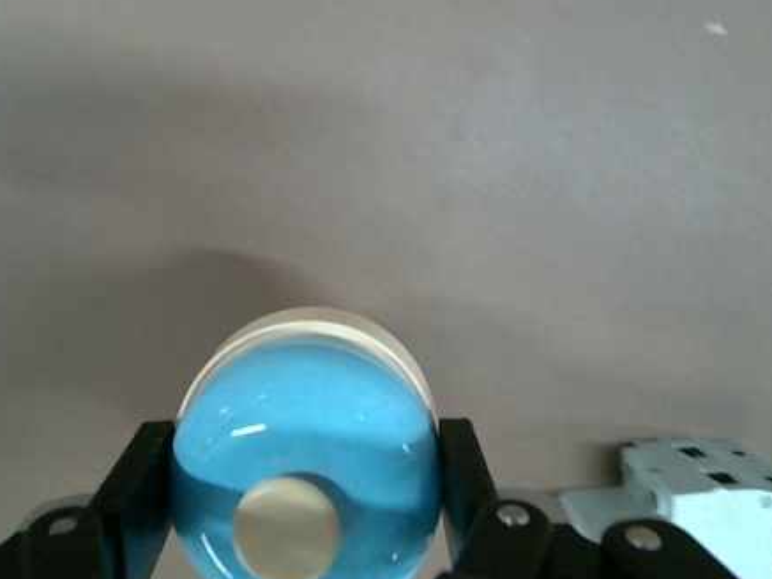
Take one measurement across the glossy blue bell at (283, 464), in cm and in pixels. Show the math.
Actual span: about 5.3 cm
Opposite edges: (172, 464), (438, 464)
Span in the image = 438 - 172 = 266 px
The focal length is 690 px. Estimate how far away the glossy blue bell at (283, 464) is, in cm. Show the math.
Depth = focal length * actual span / span in the image = 690 * 5.3 / 266 = 13.7 cm
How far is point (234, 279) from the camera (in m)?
0.226
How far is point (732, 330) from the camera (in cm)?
23.7
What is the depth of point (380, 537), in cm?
12.8
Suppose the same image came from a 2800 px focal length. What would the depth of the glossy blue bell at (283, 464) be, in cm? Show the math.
Depth = focal length * actual span / span in the image = 2800 * 5.3 / 266 = 55.8 cm
